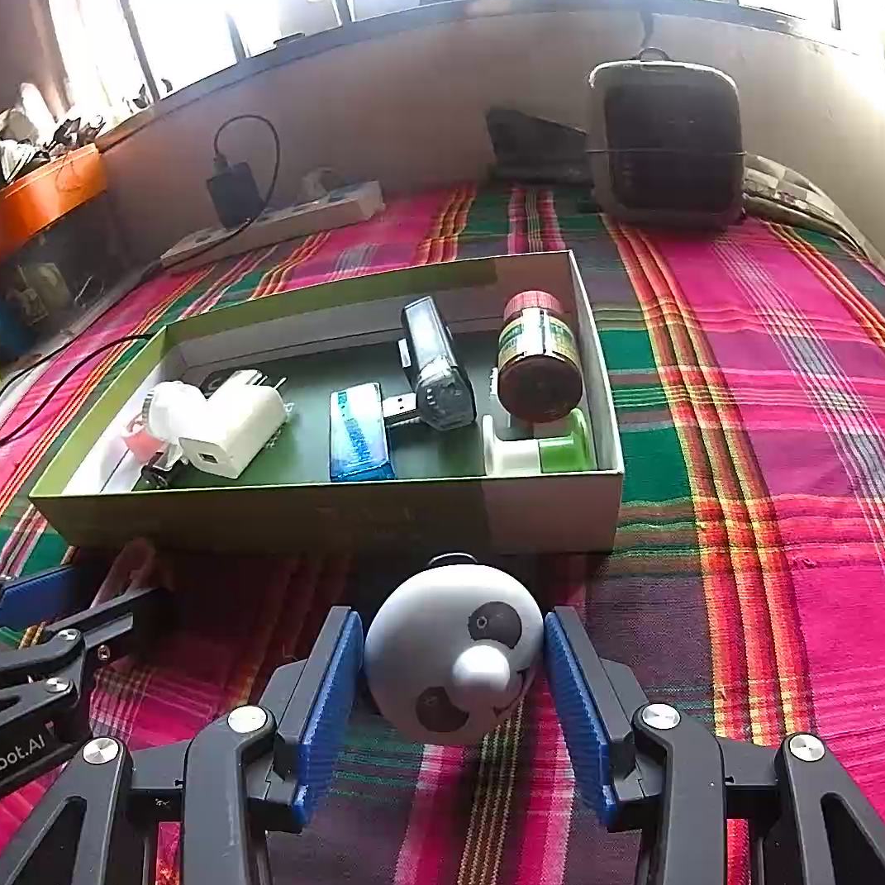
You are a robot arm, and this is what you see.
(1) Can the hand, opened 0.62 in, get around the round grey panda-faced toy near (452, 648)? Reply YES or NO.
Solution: NO
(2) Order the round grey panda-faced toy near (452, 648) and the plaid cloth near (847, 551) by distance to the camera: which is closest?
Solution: The round grey panda-faced toy
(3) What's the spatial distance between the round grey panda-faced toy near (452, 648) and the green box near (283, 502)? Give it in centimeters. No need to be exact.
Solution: 7 cm
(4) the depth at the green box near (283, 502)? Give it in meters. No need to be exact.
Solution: 0.15 m
